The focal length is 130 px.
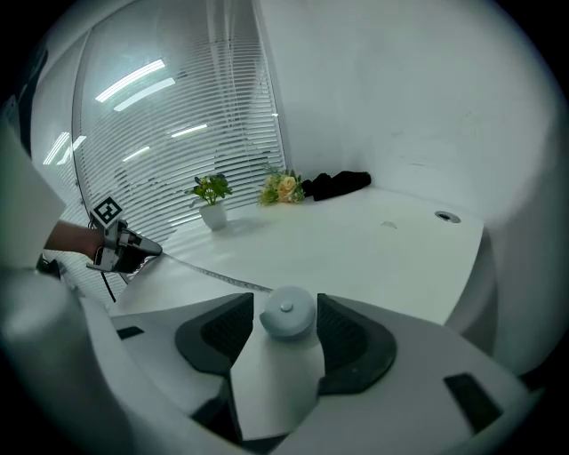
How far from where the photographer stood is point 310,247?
0.679 feet

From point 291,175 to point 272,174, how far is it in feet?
0.226

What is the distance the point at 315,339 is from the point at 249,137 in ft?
2.173

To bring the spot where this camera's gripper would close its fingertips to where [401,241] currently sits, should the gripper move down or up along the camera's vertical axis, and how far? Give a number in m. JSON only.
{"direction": "up", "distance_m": 0.031}

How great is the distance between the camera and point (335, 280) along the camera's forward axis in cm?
14.2

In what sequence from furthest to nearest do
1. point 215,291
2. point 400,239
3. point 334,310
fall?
point 400,239 > point 215,291 > point 334,310

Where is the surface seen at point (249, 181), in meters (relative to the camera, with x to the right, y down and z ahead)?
(-0.159, -0.202, 0.568)

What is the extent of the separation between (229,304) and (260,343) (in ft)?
0.182

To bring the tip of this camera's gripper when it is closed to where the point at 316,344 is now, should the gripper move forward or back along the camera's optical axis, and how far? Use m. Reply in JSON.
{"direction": "back", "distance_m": 0.023}

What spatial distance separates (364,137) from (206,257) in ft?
2.207

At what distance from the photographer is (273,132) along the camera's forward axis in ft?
1.750

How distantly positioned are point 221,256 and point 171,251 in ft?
0.606

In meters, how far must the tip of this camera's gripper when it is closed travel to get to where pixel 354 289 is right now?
0.083

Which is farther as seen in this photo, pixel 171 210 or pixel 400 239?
pixel 171 210

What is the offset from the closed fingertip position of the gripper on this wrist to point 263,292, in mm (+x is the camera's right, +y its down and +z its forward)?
(-17, 21, 36)

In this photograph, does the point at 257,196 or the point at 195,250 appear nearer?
the point at 195,250

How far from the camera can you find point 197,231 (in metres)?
0.370

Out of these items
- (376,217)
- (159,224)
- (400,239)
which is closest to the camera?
(400,239)

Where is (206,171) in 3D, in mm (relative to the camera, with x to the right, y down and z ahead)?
(-329, -236, 493)

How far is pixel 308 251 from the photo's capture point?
20.0 cm

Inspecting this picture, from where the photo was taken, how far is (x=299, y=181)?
0.469m

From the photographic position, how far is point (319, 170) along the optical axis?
59.0cm

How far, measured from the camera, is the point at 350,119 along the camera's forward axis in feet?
1.523

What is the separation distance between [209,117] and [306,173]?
0.489 metres

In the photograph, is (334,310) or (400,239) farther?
(400,239)

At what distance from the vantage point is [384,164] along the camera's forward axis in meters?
0.410

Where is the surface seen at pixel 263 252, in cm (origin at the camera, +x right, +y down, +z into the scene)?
(-3.5, 4.2, 21.7)
